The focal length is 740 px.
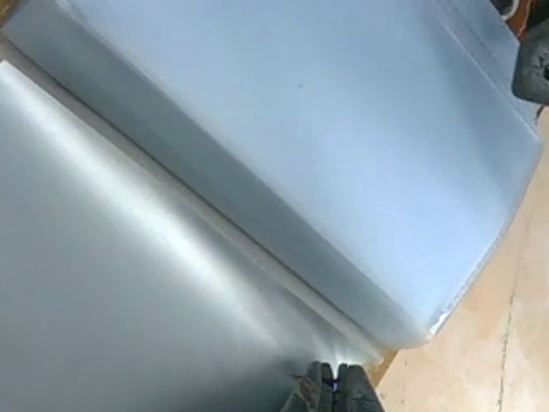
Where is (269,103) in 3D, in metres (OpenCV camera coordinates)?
(-0.001, -0.017, 0.127)

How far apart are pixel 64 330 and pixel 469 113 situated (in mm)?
89

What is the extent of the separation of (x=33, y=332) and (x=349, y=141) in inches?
2.46

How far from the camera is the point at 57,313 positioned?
11.5cm

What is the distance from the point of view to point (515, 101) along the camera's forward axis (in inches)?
6.21

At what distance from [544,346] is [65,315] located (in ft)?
0.43

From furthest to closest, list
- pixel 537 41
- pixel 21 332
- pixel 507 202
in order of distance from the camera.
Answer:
1. pixel 507 202
2. pixel 537 41
3. pixel 21 332

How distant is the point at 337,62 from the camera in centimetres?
13.4

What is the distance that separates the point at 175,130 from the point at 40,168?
2.1 centimetres

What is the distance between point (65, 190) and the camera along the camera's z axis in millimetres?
116

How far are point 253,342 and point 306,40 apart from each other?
54mm

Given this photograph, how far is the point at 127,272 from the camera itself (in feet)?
0.40

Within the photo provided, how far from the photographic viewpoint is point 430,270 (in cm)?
14.4

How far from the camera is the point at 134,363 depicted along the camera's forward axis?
4.77 inches

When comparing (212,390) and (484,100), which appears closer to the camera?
(212,390)

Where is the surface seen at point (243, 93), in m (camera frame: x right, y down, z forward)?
(-0.005, -0.018, 0.124)

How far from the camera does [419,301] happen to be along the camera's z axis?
0.471 feet

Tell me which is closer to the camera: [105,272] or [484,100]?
[105,272]

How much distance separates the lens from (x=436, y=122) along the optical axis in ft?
0.48

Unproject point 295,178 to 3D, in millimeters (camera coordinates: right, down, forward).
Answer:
(4, -4, 129)

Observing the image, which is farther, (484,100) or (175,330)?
(484,100)

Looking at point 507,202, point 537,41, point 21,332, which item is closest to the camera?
point 21,332

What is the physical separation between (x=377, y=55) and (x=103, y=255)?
6.1cm
